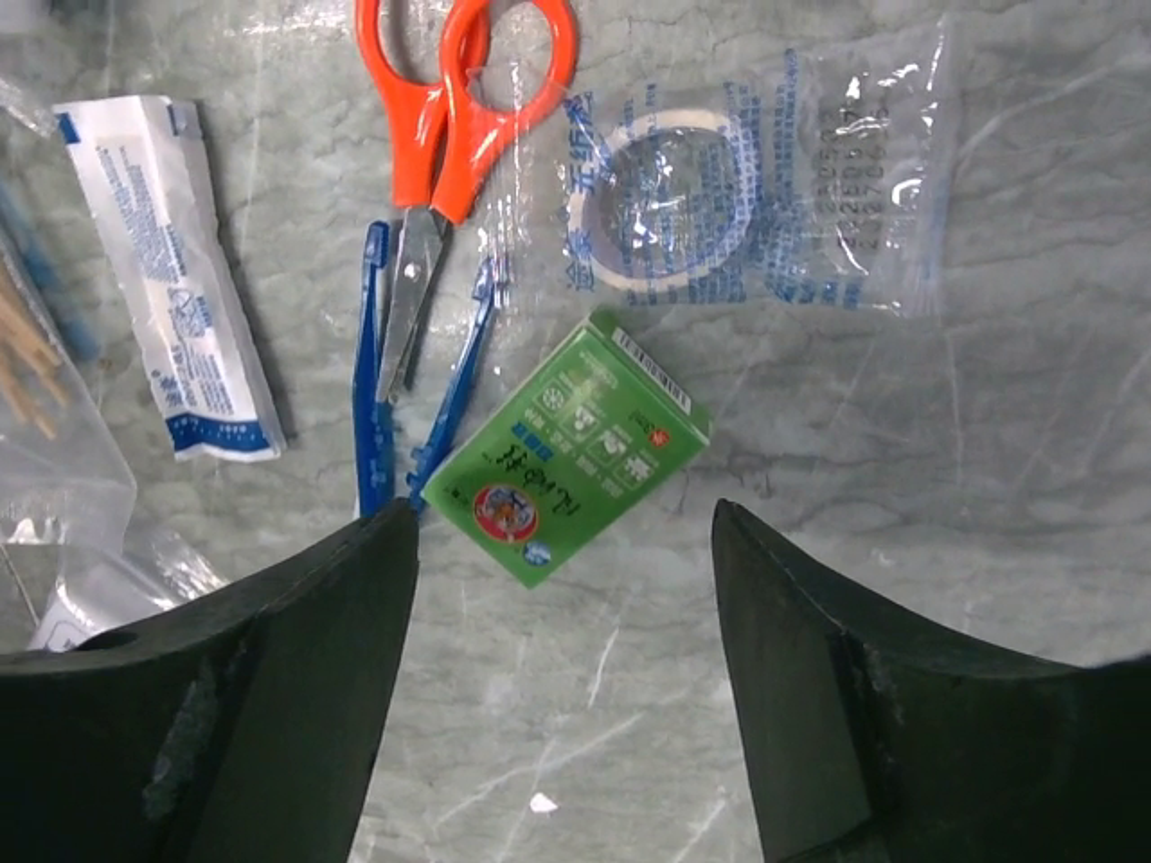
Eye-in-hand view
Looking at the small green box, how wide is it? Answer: 1.3 inches
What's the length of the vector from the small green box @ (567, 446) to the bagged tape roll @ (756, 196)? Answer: roughly 2.4 inches
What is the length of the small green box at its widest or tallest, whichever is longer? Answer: Roughly 2.3 inches.
